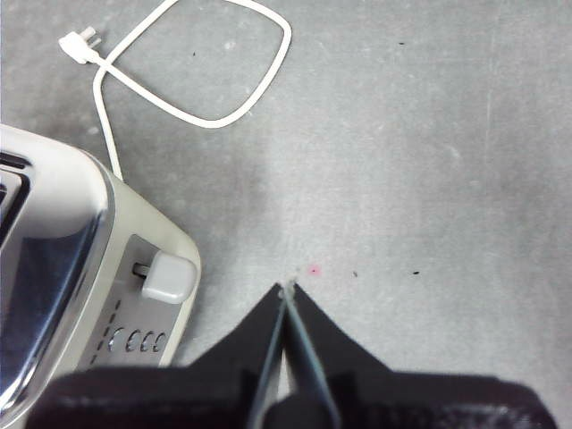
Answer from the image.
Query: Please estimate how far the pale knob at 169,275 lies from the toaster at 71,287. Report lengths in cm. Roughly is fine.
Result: 5 centimetres
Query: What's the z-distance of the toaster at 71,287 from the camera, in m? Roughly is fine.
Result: 0.19 metres
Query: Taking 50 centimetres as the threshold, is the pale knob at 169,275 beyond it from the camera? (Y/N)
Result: N
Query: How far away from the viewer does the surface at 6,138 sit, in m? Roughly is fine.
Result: 0.21 metres
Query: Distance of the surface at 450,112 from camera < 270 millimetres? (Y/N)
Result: N
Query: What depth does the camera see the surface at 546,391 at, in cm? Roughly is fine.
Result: 32 centimetres
